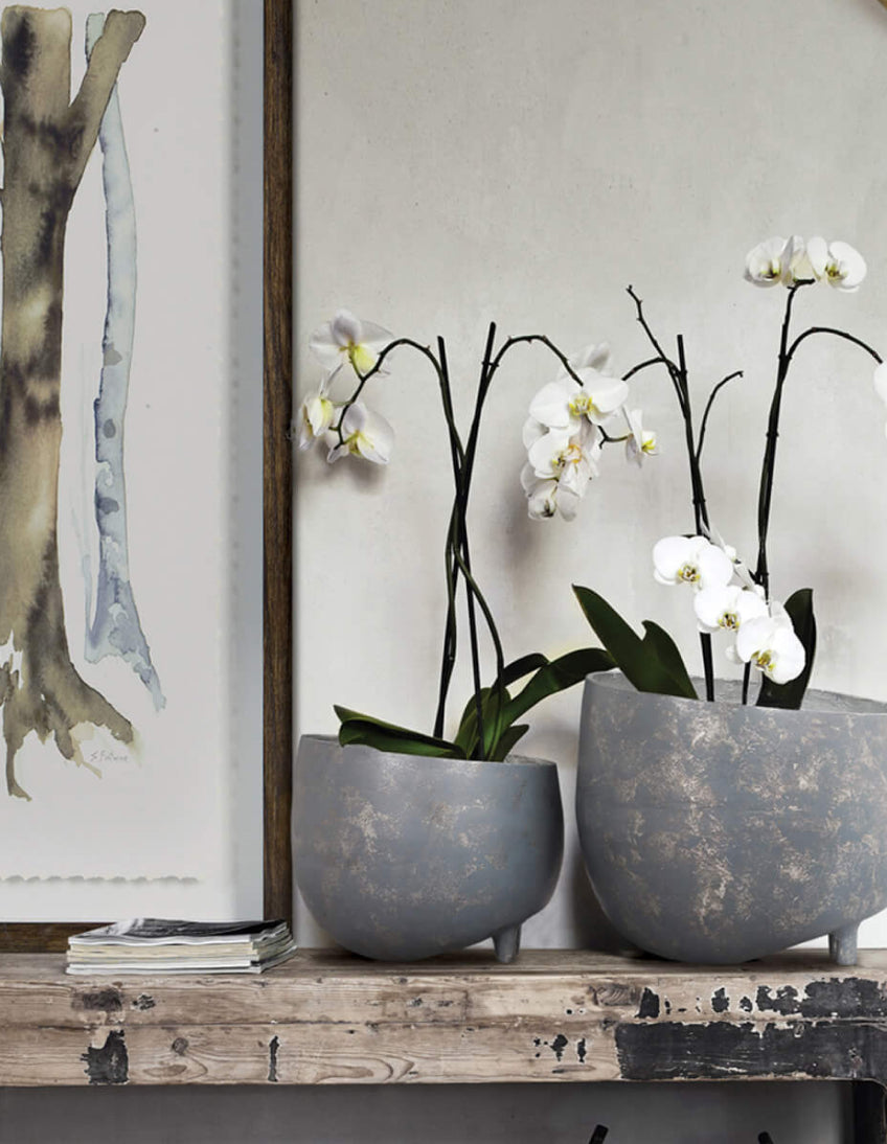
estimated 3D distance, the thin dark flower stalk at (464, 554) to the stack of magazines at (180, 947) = 0.6 m
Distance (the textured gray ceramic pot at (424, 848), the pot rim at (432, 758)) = 0.1 m
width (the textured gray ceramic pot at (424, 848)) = 0.3 m
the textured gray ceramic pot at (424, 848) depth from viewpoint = 2.1 m
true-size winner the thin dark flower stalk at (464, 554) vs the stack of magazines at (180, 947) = the thin dark flower stalk
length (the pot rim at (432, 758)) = 0.3 m
